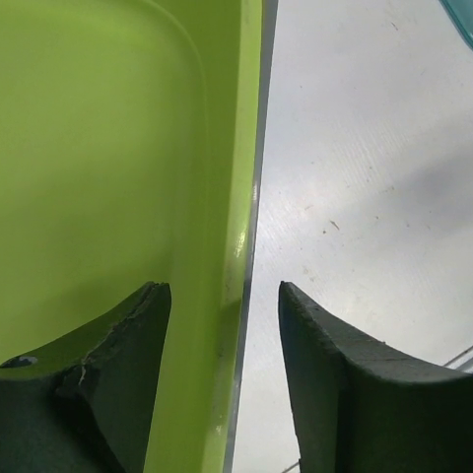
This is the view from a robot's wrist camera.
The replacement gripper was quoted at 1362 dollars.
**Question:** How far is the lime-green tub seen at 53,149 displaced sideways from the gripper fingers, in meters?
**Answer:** Roughly 0.093 m to the left for the lime-green tub seen at 53,149.

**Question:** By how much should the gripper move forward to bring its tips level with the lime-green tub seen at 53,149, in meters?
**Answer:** Around 0.091 m to go.

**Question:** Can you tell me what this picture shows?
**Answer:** It is a close-up view of a lime-green tray or tub with a raised rim on a scuffed white surface, with two dark gripper fingers at the bottom and a bit of a teal object in the top right corner.

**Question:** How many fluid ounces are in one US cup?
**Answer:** 8 fluid ounces

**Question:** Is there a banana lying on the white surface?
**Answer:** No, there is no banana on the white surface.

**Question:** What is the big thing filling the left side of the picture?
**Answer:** It is a lime-green tray or tub with a raised rim.

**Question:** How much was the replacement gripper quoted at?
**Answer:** 1362 dollars

